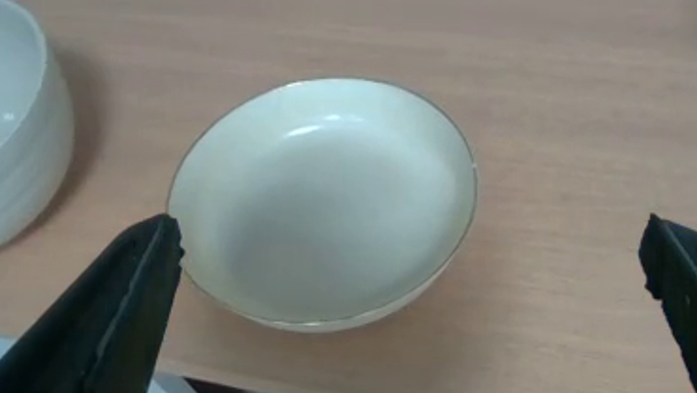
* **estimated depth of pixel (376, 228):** 286 mm.
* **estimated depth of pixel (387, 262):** 272 mm.
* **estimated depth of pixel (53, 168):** 279 mm.
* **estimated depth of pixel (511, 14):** 384 mm.
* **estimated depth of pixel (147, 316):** 100 mm.
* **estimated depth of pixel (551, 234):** 272 mm.
